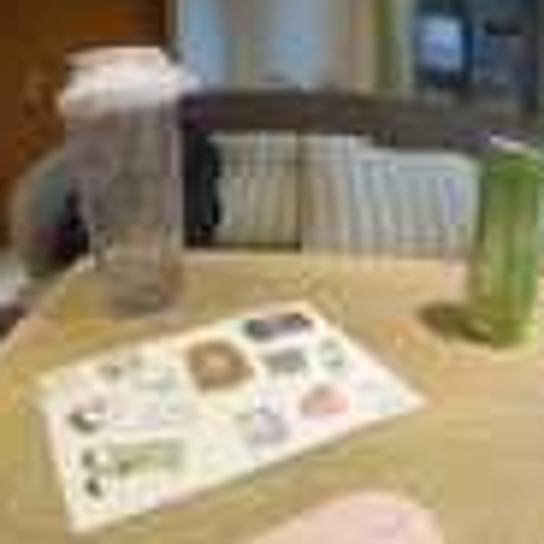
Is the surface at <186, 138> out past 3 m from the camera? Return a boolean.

false

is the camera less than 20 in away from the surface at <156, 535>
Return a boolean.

true

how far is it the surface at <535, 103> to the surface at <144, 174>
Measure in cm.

261.8 cm

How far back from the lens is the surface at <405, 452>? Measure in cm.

26.3 cm

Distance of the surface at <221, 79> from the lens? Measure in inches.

105.4 in

